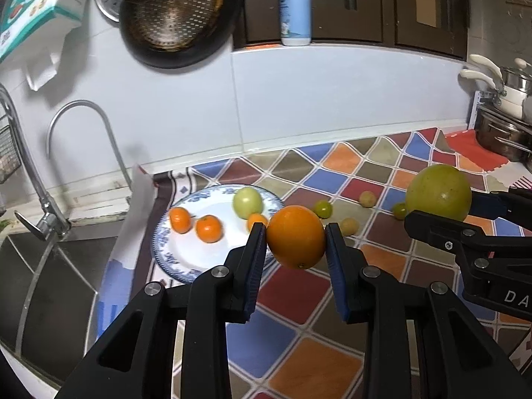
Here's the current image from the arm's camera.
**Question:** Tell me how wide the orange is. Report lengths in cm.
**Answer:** 2.8 centimeters

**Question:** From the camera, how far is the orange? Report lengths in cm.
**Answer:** 10.3 centimeters

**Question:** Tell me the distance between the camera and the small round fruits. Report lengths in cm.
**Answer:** 33.7 centimeters

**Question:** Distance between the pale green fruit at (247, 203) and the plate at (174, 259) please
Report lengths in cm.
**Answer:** 13.7 centimeters

